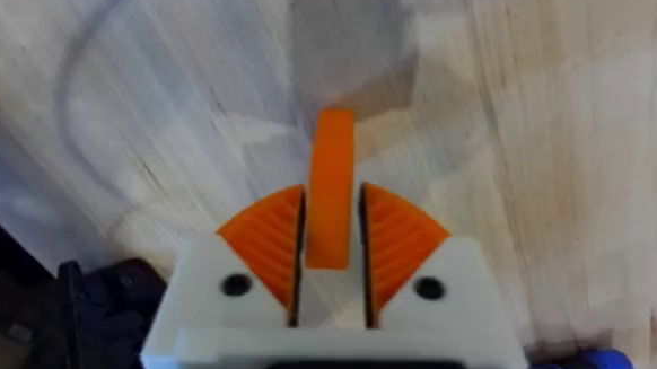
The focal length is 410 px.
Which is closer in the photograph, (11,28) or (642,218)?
(11,28)

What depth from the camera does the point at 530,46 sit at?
8.77 inches

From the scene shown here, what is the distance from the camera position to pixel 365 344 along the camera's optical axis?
4.35 inches

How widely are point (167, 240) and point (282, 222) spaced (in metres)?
0.144

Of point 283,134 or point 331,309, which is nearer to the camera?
point 283,134

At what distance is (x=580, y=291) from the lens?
32.4 centimetres

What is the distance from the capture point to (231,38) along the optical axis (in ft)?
0.702

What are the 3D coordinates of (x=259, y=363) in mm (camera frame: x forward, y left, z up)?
(109, 18, -48)

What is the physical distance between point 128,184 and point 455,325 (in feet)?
0.710

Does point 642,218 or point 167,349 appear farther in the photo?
point 642,218

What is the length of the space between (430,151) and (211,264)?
0.158 m

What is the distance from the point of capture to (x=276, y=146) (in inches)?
9.75

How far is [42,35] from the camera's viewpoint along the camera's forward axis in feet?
0.685

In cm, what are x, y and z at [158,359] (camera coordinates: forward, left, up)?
(10.9, 4.5, -4.6)

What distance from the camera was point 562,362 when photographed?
0.354 meters

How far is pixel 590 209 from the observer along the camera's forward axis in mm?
282

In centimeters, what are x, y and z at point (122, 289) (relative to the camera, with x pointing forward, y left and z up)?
(28.7, 14.4, -7.4)

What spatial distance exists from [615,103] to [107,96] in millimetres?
290

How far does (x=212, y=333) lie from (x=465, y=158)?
0.635 feet

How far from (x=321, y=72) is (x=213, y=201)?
4.28 inches

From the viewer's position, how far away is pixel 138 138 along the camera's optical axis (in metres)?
0.241

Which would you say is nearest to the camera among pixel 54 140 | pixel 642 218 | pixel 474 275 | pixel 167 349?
pixel 167 349

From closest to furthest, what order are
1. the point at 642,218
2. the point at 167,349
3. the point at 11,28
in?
the point at 167,349 < the point at 11,28 < the point at 642,218
